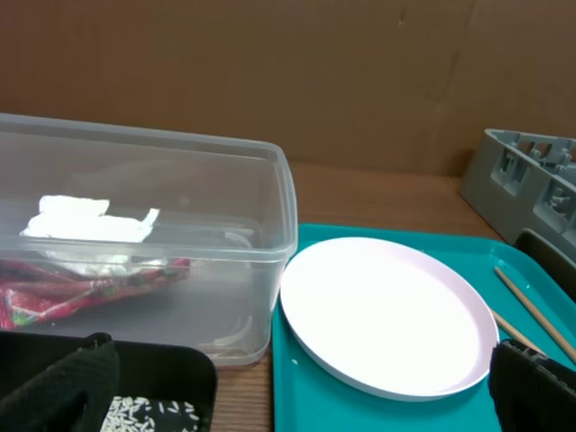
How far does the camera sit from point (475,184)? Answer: 568 millimeters
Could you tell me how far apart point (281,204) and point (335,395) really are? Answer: 141 millimeters
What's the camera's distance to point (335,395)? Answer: 271 millimeters
